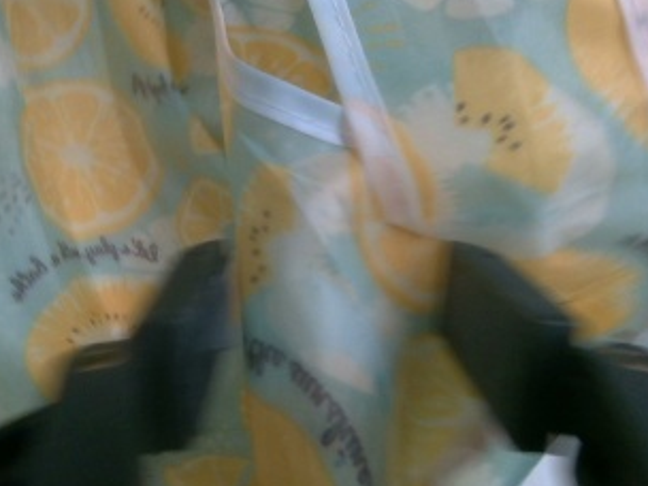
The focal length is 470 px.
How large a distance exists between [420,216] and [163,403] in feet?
0.194

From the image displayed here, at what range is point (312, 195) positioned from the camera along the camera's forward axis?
8.8 centimetres

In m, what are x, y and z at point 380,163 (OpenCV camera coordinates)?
(0.011, -0.016, 0.093)

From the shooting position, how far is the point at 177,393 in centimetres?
7.0

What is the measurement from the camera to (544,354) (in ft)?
0.234

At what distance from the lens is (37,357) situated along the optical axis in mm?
101

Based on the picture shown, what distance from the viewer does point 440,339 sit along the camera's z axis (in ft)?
0.317

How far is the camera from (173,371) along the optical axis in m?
0.069

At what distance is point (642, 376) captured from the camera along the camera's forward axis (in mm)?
63

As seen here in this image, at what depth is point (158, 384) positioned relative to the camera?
68mm

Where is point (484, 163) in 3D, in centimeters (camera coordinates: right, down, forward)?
(3.2, -1.6, 9.4)

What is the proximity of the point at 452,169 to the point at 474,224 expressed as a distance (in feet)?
0.039

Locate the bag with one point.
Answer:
(86, 146)
